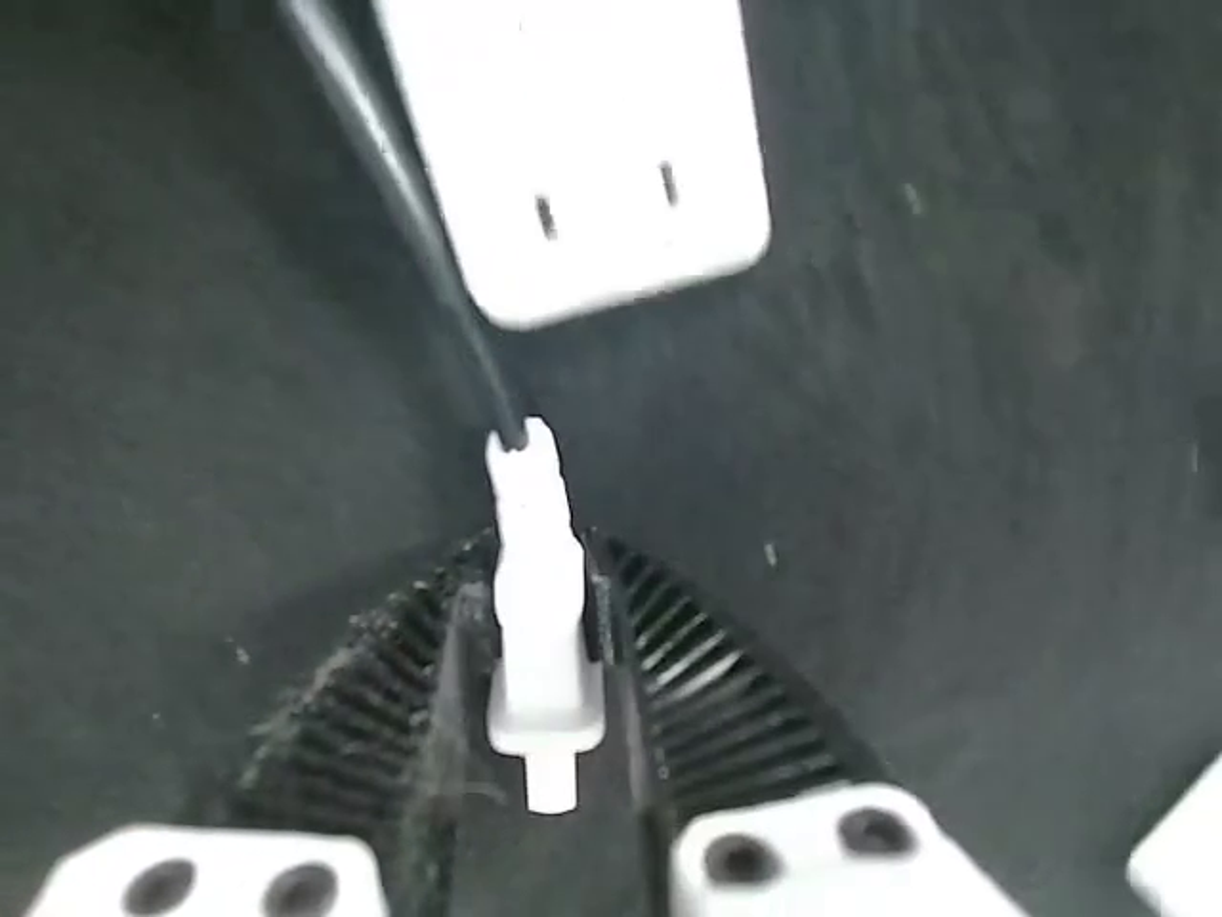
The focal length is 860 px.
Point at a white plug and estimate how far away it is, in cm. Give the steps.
Pixel: (587, 138)
Endpoints: (428, 167), (755, 121)
Apparent span = sqrt((755 - 428)^2 + (167 - 121)^2) = 330 px
Physical span: about 3.0 cm
Distance = focal length * physical span / apparent span = 860 * 3.0 / 330 = 7.8 cm
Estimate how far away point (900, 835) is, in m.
0.077
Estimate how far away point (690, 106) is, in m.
0.077
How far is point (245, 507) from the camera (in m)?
0.107
